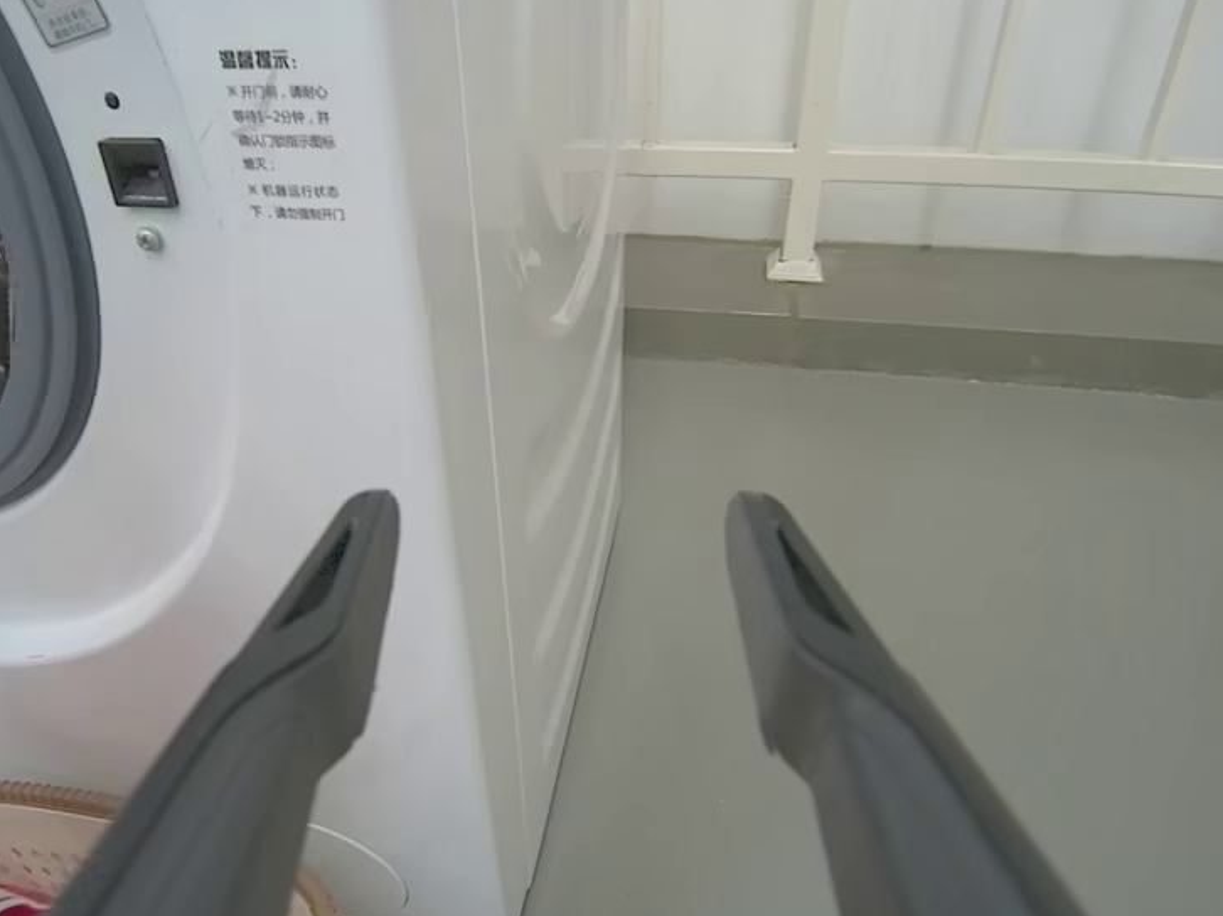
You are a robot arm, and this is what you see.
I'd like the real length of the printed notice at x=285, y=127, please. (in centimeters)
4.6cm
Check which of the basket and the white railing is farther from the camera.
the white railing
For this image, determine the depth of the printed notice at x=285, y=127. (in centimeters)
22.1cm
